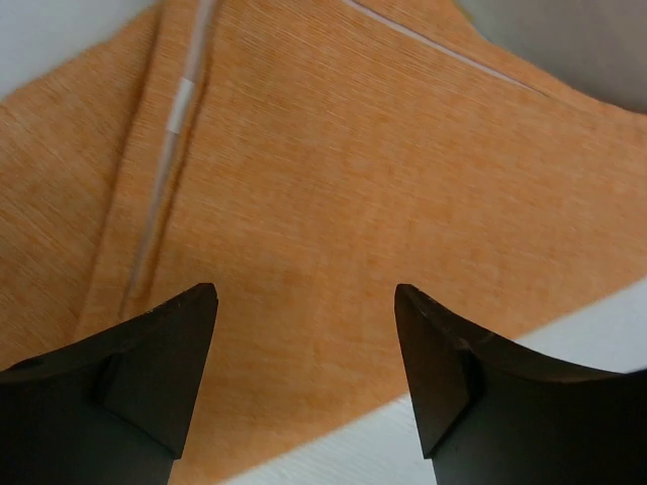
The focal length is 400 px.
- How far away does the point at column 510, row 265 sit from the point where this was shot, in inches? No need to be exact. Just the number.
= 10
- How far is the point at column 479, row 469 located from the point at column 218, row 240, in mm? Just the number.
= 141
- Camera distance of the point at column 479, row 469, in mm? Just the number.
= 79
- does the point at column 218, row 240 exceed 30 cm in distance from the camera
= No
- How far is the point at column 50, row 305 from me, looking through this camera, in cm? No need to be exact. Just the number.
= 17
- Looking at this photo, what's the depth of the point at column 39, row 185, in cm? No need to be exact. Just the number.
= 16
